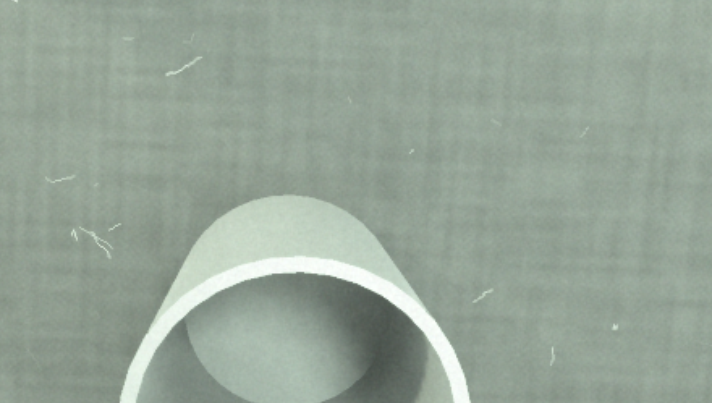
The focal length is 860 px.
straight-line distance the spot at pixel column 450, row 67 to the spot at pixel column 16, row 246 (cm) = 14
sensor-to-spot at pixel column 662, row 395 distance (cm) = 28
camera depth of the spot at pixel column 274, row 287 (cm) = 26
